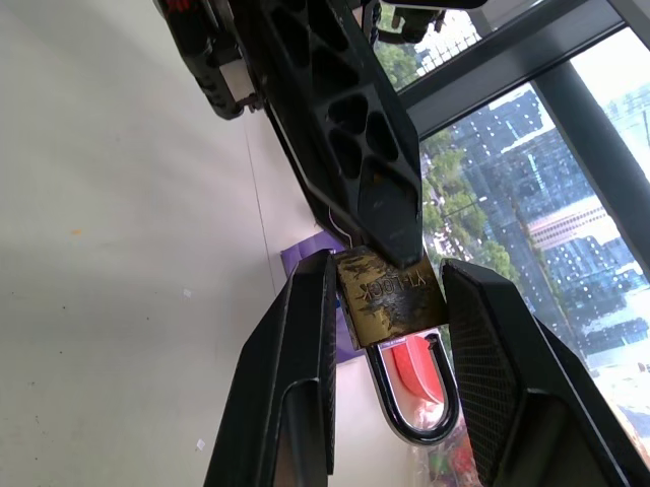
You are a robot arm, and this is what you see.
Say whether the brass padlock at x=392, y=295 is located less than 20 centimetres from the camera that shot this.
yes

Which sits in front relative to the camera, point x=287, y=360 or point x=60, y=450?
point x=287, y=360

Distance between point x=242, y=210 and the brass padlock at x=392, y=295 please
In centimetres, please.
27 centimetres

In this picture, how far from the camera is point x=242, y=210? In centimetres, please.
34 centimetres

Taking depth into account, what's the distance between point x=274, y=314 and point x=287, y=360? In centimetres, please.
1 centimetre

